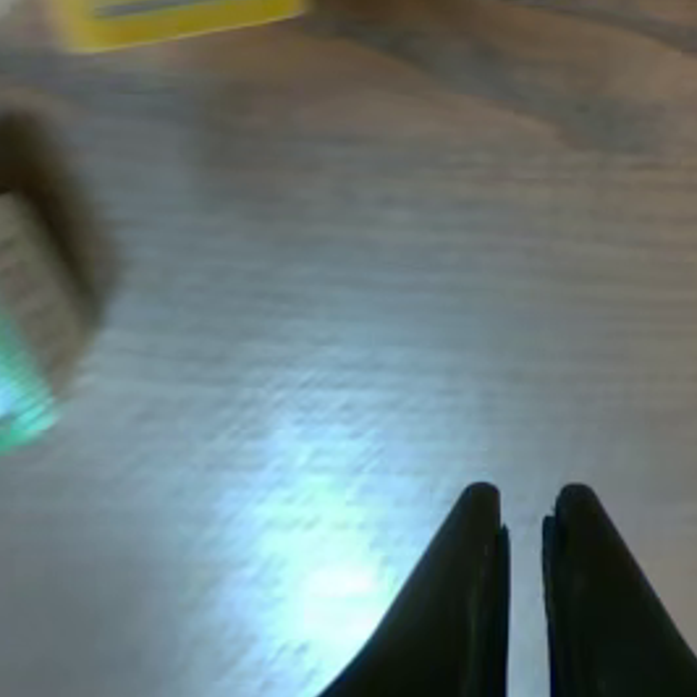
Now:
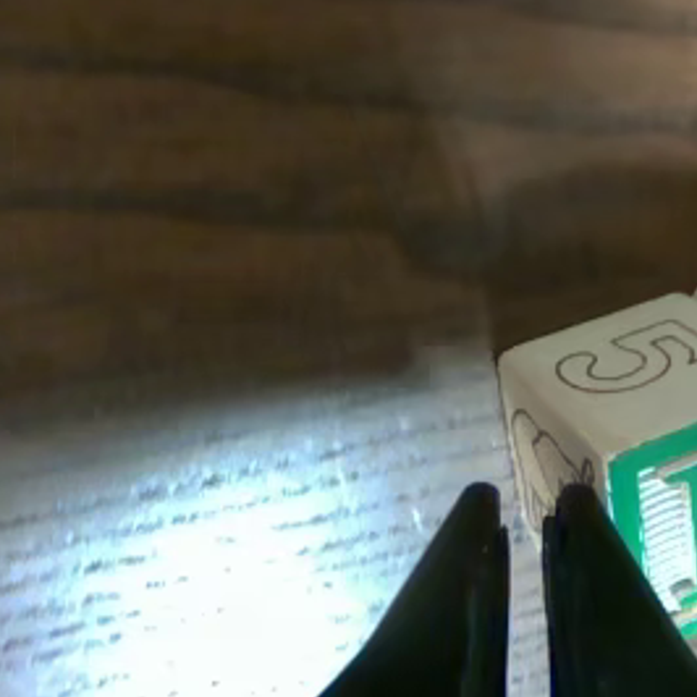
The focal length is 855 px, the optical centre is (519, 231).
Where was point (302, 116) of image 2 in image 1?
out of view
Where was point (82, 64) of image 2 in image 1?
out of view
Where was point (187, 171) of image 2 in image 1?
out of view
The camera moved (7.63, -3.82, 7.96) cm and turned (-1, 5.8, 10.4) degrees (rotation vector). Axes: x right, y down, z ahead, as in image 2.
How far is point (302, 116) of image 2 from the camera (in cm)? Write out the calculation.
In image 1: out of view, so can't triangulate
Depth ≈ 9.8 cm
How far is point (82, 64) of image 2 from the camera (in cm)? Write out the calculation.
In image 1: out of view, so can't triangulate
Depth ≈ 8.8 cm
